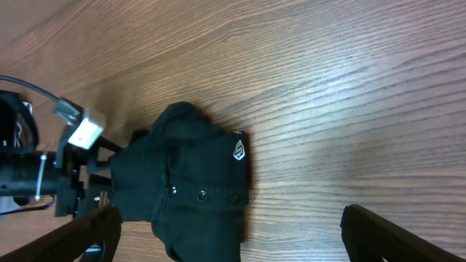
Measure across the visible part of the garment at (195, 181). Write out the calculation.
Real size ≈ 16.9 cm
Edges: (113, 181), (246, 181)
Size in the image = 246 − 113 = 133 px
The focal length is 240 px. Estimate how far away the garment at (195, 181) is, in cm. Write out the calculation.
Depth = focal length × real size ÷ size in the image = 240 × 16.9 ÷ 133 = 30.5 cm
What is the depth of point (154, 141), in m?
0.30
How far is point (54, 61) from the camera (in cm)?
49.7
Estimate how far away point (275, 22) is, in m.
0.29
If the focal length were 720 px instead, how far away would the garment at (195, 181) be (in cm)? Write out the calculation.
Depth = focal length × real size ÷ size in the image = 720 × 16.9 ÷ 133 = 91.5 cm
